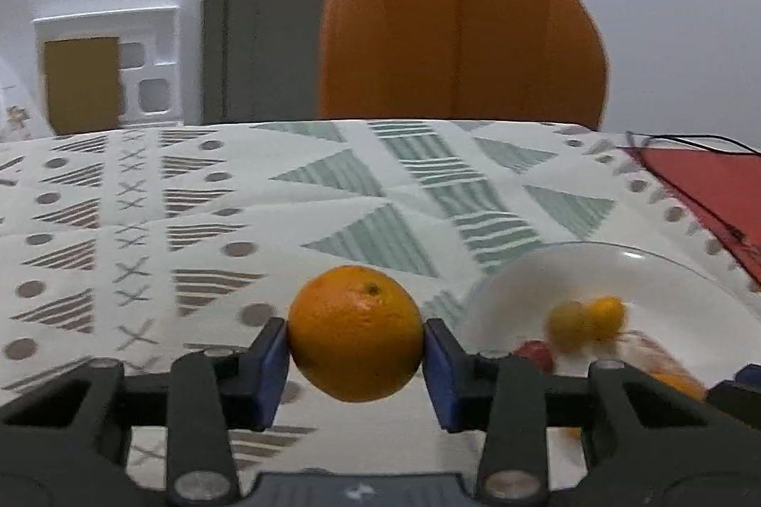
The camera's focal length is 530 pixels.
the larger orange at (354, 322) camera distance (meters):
0.124
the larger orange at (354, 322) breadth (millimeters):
33
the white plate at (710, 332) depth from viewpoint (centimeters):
25.6
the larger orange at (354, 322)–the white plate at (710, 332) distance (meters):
0.251
